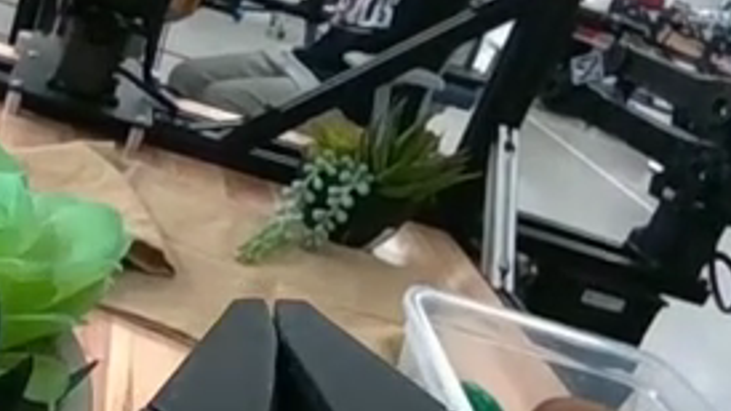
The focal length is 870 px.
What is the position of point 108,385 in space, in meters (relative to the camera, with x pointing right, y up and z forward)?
(-0.123, -0.086, 0.400)

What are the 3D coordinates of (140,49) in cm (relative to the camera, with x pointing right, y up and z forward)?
(-20.2, 14.1, 75.5)

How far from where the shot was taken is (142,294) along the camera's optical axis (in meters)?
0.488

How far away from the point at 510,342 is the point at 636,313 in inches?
17.65

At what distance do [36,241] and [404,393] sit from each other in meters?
0.127

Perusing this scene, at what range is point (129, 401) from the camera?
1.301 ft

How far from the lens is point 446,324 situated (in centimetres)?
49.3

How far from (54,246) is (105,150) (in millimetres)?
498

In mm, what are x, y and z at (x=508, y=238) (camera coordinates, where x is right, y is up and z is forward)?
(119, -29, 781)

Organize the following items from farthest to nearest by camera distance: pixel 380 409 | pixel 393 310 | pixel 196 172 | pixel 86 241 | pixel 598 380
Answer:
pixel 196 172, pixel 393 310, pixel 598 380, pixel 86 241, pixel 380 409

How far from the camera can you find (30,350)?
0.158 m

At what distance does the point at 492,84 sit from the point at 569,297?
23.3 centimetres

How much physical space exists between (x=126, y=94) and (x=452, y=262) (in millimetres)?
322

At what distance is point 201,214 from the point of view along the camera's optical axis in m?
0.638

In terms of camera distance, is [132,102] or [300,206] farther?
[132,102]

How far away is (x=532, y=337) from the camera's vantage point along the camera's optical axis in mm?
509

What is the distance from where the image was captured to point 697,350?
374.9 centimetres

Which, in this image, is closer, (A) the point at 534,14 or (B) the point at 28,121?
(B) the point at 28,121

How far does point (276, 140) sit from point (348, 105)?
0.238 feet

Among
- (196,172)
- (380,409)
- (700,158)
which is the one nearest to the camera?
(380,409)

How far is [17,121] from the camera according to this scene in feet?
2.192

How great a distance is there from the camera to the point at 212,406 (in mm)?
74

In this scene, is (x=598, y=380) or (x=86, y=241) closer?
(x=86, y=241)
